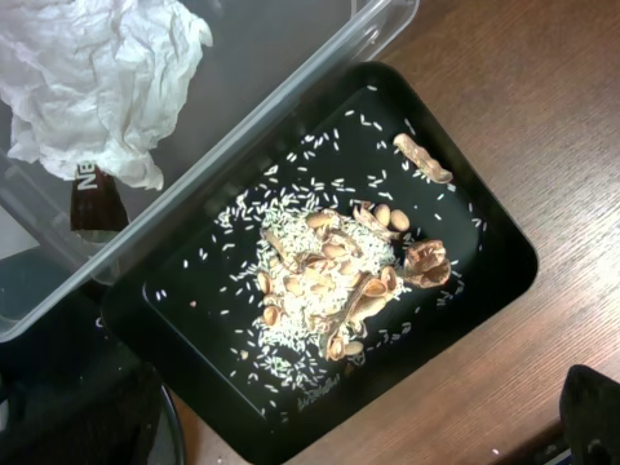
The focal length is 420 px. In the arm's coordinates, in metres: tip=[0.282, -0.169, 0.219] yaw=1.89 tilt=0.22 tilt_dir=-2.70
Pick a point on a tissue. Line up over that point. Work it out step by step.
Tissue: pixel (87, 60)
Going straight down, the gripper lands at: (368, 215)
Gap right in the picture ≈ -0.162 m
Gap up in the picture ≈ 0.099 m
Picture right, in the arm's axes = (cos(yaw), sin(yaw)) = (cos(1.89), sin(1.89)) = (-0.314, 0.949)
Picture up, in the arm's axes = (-sin(yaw), cos(yaw)) = (-0.949, -0.314)
Move = gap right × picture right + gap up × picture up = -0.162 × (-0.314, 0.949) + 0.099 × (-0.949, -0.314) = (-0.043, -0.185) m
Goal = tip + move = (0.282, -0.169) + (-0.043, -0.185) = (0.239, -0.354) m
Length of the move = √((-0.043)² + (-0.185)²) = 0.190 m
Lined up before the move (within 0.02 m)? 0.190 ≥ 0.02, so no
